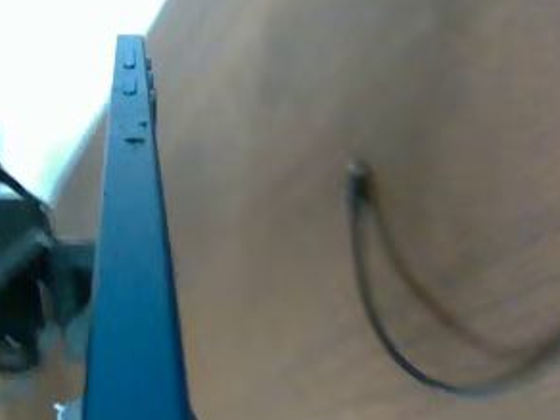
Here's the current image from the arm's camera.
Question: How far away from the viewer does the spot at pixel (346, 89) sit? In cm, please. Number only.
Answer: 40.2

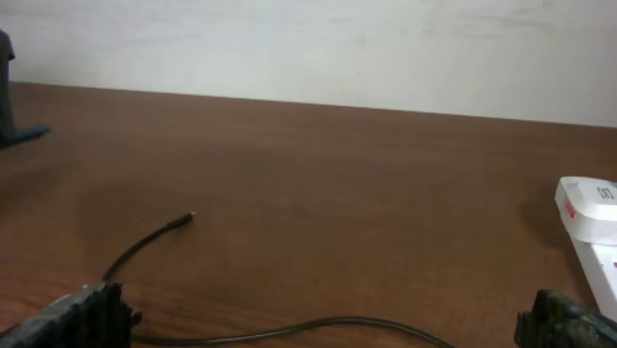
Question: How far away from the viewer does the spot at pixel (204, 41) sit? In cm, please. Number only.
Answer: 62.4

